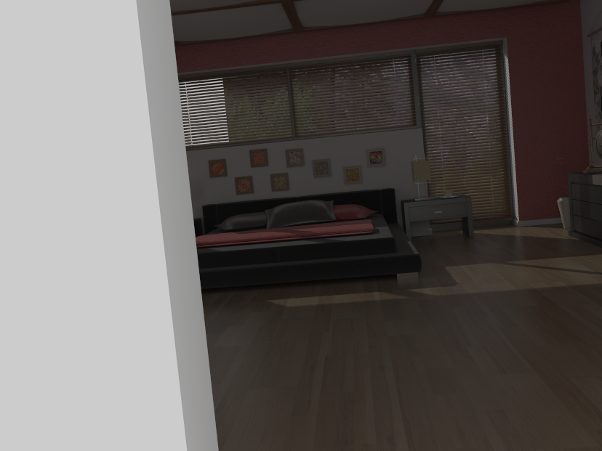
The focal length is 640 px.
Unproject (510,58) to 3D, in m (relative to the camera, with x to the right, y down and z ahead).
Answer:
(2.31, -1.84, 7.07)

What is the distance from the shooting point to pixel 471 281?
4.58 meters

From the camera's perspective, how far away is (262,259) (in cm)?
509

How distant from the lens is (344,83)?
748cm

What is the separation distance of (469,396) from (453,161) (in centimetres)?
530

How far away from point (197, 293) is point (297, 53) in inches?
252

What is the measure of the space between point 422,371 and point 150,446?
6.39ft

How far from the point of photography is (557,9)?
6.98 m

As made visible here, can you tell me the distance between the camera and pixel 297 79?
7515mm

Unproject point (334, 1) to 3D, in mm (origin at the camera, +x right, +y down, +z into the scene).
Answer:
(304, -2013, 5764)

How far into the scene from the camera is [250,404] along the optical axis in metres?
2.62

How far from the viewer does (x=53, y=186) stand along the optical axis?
1.02 m

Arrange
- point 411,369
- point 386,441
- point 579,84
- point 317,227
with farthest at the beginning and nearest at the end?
1. point 579,84
2. point 317,227
3. point 411,369
4. point 386,441

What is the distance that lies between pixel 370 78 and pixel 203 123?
202cm

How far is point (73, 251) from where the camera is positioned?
1032 millimetres

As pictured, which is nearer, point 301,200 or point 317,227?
point 317,227

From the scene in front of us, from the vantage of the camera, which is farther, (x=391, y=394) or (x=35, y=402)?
(x=391, y=394)

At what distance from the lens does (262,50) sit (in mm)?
7276

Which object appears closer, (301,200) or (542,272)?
(542,272)

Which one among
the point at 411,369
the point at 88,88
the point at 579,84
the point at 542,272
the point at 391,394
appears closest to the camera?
the point at 88,88

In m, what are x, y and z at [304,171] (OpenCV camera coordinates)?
(0.05, -0.62, 7.28)

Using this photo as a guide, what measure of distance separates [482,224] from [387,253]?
9.45 ft

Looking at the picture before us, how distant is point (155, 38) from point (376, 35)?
6.45 meters
